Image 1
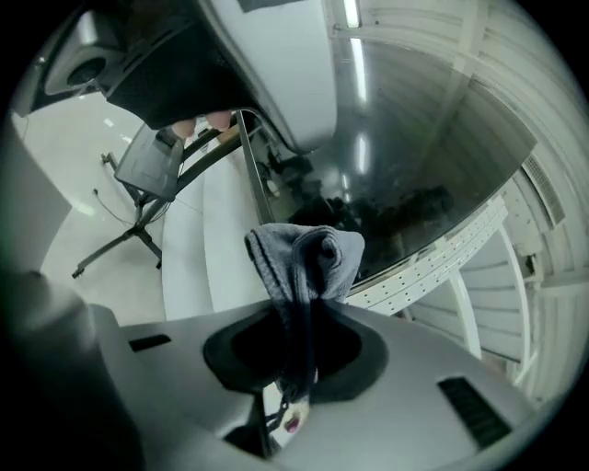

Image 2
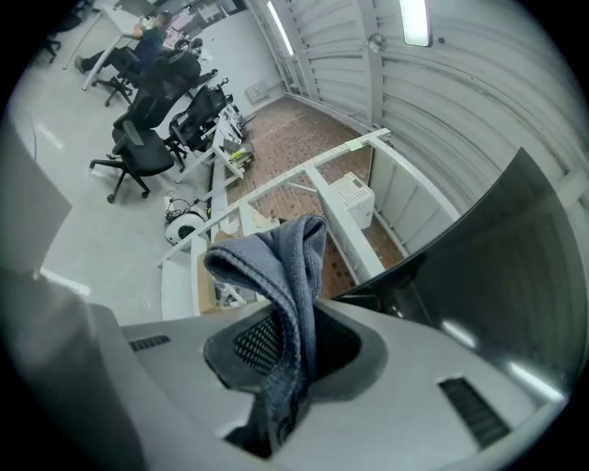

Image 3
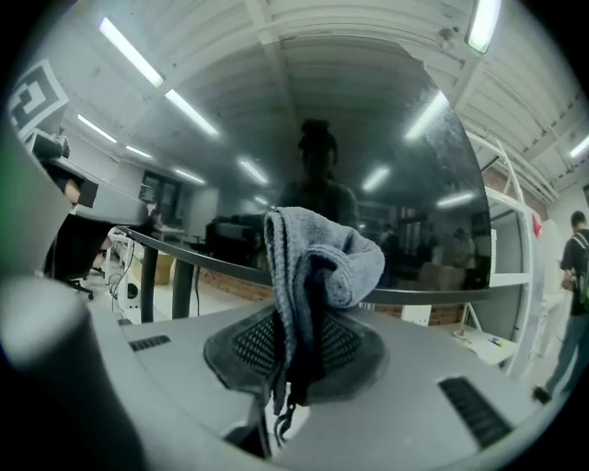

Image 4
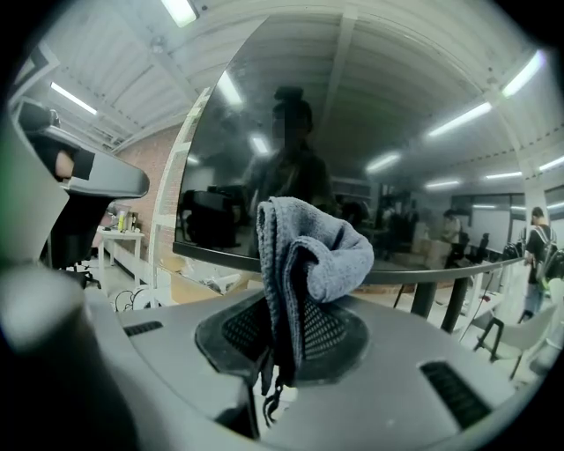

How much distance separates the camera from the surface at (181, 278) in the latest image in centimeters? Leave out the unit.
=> 47.3
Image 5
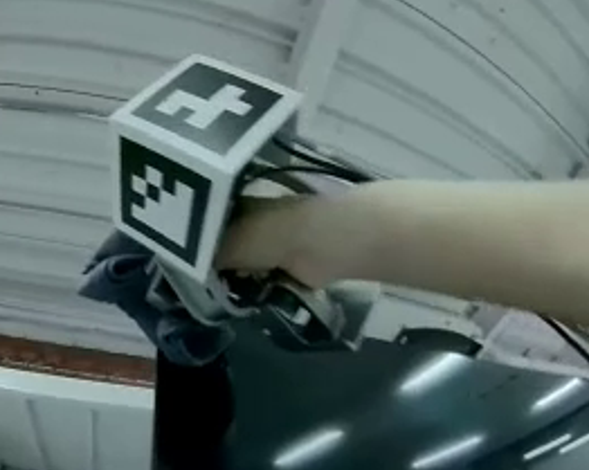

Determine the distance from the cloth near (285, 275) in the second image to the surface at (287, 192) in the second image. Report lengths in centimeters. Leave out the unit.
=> 157.0
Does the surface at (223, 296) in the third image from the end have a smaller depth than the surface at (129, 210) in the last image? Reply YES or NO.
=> NO
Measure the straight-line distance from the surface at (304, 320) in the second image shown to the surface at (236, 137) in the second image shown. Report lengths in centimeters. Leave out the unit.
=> 312.3
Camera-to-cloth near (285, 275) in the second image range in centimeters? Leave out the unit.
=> 9.0
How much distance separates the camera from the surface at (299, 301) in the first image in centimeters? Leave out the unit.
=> 8.2
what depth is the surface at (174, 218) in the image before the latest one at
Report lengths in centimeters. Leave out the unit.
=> 55.1
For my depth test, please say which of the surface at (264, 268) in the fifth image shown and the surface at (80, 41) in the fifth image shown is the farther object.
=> surface at (80, 41) in the fifth image shown
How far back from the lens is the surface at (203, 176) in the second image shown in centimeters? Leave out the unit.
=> 208.5
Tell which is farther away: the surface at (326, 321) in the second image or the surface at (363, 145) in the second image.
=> surface at (363, 145) in the second image
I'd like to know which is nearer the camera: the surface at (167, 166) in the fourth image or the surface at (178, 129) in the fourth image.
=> surface at (167, 166) in the fourth image
